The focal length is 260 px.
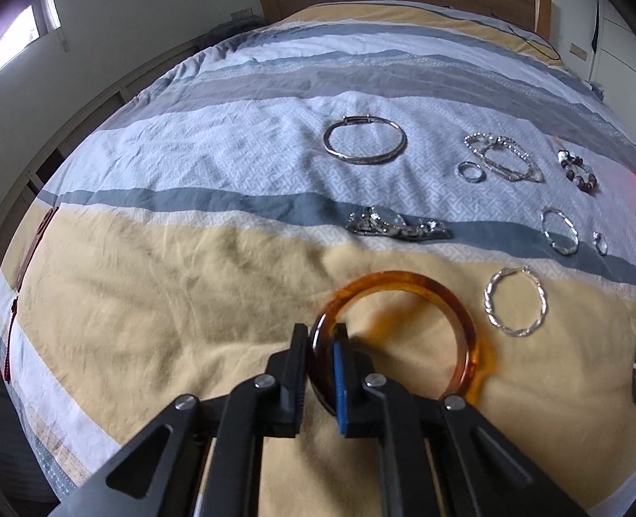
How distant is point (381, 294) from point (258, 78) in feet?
1.382

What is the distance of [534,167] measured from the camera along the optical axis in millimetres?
161

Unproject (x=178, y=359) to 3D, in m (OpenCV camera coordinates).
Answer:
(-0.076, 0.055, 0.120)

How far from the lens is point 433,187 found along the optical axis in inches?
6.31

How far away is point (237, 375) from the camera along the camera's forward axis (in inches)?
4.36

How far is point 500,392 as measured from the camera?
8.5 centimetres

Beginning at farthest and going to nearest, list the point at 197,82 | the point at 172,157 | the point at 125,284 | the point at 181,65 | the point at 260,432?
the point at 181,65 → the point at 197,82 → the point at 172,157 → the point at 125,284 → the point at 260,432

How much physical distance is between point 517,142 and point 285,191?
232 mm

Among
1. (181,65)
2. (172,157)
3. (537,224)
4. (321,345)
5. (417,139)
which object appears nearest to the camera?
(321,345)

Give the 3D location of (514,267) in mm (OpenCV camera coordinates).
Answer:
(112, 5, 117)

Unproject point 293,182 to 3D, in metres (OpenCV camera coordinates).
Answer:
(-0.018, -0.054, 0.178)

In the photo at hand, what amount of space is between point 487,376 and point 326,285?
3.69 inches

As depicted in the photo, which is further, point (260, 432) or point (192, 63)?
point (192, 63)

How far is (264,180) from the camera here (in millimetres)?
185

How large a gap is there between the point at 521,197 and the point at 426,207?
0.081m

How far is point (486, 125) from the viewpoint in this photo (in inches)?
7.80

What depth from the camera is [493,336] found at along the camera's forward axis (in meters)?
0.101

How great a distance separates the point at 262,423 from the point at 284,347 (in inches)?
2.11

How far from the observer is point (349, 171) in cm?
17.8

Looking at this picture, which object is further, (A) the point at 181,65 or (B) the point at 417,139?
(A) the point at 181,65

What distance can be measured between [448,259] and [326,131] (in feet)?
0.506

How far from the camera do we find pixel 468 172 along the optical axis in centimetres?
16.3
